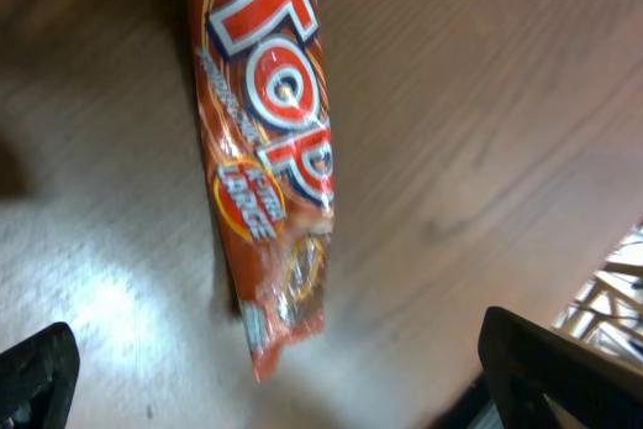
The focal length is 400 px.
<question>Shift the hand to face the red wrapper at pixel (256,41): how much over and up or down, in centimetres?</question>
<answer>left: 0.4 centimeters; up: 6.6 centimeters</answer>
<question>Report the distance the red wrapper lies ahead of the fingertips along the gripper's heading. I need it in centimetres.</question>
<answer>5.6 centimeters</answer>
